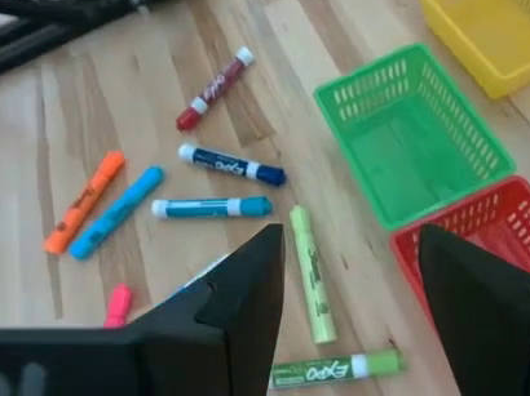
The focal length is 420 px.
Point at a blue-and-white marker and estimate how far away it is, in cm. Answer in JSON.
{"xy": [237, 207], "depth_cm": 40.1}
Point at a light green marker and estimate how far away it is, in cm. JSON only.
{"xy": [323, 325], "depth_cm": 33.6}
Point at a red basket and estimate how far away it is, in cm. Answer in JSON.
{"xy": [500, 217], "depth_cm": 34.9}
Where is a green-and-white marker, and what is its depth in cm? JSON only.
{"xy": [360, 365], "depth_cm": 32.0}
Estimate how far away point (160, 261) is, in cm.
40.8
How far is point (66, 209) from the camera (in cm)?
45.8
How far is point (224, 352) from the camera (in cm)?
5.8
